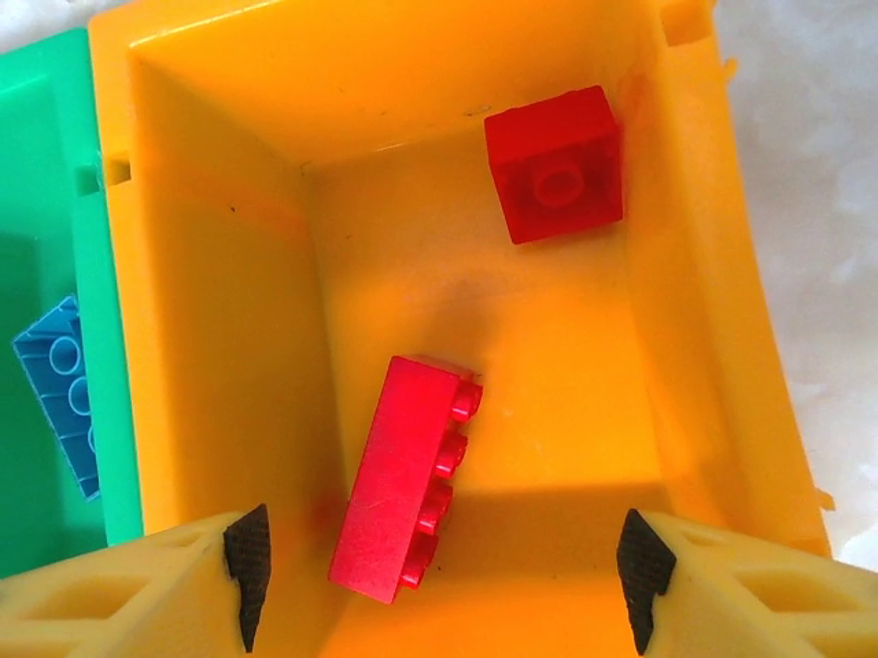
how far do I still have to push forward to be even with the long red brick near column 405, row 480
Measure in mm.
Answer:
43
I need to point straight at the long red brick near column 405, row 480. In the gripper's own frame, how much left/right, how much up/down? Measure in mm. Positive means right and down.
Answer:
(-9, 25)
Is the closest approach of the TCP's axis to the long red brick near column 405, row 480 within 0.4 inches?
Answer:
Nope.
